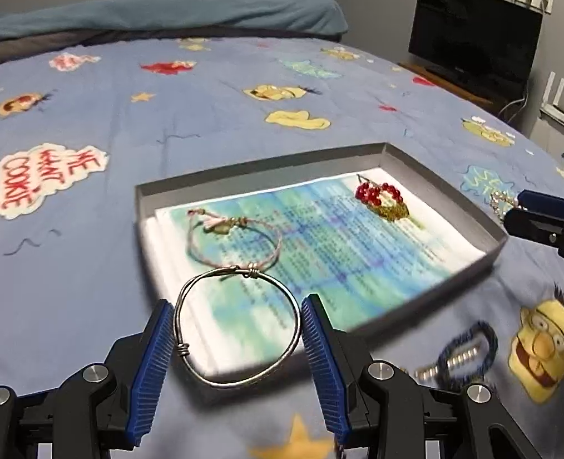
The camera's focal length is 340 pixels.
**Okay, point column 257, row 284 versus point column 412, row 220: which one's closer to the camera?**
Point column 257, row 284

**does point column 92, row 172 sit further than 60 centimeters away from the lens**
Nope

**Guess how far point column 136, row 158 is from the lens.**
37.0 centimeters

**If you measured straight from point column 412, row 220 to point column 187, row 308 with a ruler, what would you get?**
23.7 centimeters

